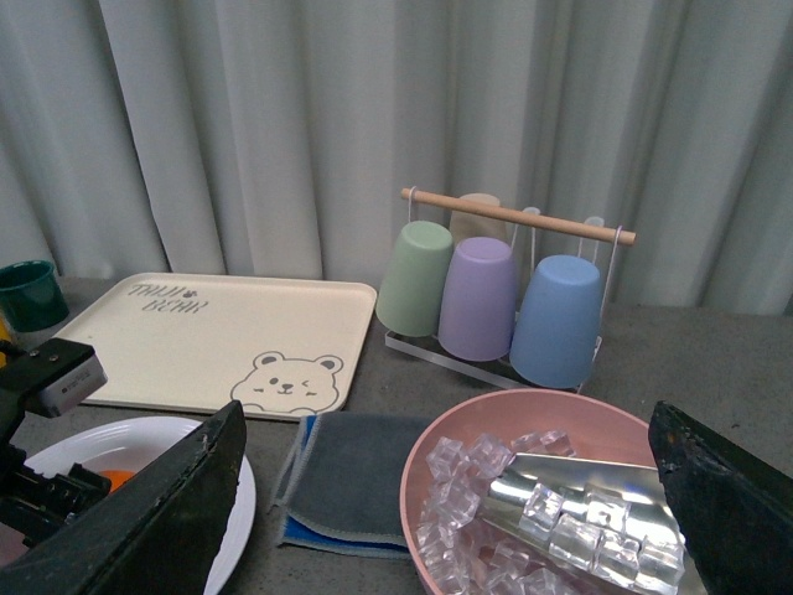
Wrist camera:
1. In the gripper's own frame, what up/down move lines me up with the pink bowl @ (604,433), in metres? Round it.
0.20 m down
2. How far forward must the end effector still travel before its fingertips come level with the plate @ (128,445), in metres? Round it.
approx. 0.24 m
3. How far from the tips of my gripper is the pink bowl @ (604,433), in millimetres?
approx. 317 mm
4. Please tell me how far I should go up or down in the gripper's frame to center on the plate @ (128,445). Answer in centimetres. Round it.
26 cm down
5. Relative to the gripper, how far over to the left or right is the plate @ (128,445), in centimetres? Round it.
25 cm to the left
